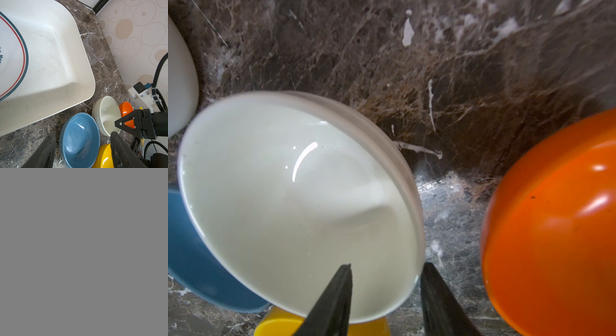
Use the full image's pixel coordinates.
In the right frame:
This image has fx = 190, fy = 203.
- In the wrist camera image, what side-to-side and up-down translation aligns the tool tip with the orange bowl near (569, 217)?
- Correction is 10.6cm to the right and 1.4cm up.
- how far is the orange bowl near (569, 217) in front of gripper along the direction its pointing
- Around 2.2cm to go.
